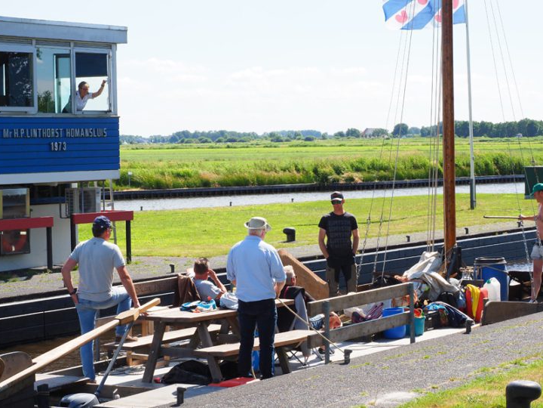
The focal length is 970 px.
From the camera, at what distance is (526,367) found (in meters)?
9.58

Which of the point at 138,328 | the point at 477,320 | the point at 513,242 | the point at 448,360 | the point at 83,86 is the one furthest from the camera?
the point at 513,242

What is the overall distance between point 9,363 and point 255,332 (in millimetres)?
3640

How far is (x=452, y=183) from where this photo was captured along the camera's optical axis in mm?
17203

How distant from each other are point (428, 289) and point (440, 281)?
0.22m

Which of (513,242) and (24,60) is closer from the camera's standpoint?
(24,60)

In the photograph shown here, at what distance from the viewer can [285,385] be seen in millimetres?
9180

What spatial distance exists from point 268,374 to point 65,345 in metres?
2.21

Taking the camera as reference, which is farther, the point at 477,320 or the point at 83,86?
the point at 83,86

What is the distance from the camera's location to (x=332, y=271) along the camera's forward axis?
574 inches

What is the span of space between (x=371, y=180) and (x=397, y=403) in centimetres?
6457

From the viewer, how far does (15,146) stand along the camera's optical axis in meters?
19.5

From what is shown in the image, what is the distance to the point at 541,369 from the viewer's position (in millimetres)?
9398

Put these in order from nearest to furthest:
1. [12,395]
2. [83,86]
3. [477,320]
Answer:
[12,395] → [477,320] → [83,86]

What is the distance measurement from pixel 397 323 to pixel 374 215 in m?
24.1

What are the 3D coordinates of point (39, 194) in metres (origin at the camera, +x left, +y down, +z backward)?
(5.06, -0.21, -21.11)

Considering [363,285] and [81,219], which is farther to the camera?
[81,219]

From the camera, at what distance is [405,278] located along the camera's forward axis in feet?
47.9

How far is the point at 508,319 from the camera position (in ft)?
45.4

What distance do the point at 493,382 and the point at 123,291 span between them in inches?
169

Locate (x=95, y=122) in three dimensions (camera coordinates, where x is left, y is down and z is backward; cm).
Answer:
(378, -174, -2075)

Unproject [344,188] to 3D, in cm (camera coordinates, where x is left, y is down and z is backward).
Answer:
(-500, -106, -6650)

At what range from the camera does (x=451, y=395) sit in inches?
332
